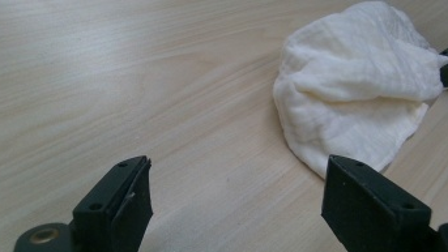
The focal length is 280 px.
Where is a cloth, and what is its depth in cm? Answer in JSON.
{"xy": [357, 84], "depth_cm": 17.2}
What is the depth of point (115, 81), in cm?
18.2
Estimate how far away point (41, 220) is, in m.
0.127
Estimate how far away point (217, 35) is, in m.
0.231
